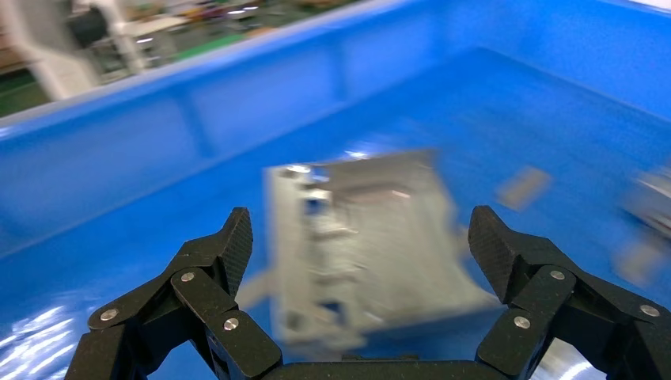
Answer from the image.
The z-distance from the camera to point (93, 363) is 3 inches.
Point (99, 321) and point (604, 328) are 5 inches apart.
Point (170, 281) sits 4 inches from the camera.
